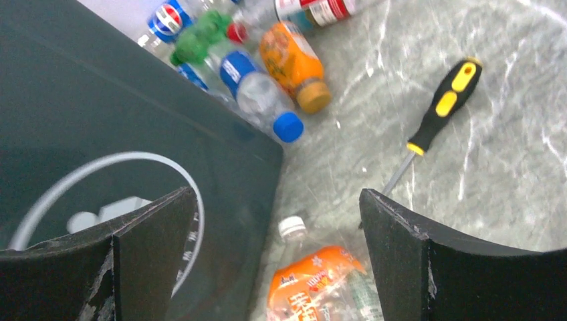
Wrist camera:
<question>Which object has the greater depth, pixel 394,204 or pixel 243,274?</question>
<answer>Pixel 243,274.</answer>
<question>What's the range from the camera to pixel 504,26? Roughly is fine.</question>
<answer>Approximately 29cm.</answer>
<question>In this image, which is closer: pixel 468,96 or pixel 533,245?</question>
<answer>Pixel 533,245.</answer>
